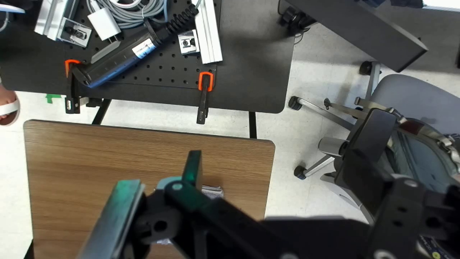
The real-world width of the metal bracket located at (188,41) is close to 4.3 centimetres.
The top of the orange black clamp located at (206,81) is 6.9 centimetres above the table.
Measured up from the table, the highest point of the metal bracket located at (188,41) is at 2.0 centimetres.
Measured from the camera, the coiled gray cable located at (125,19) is 57.0 centimetres away.
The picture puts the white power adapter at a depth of 55.6 centimetres.
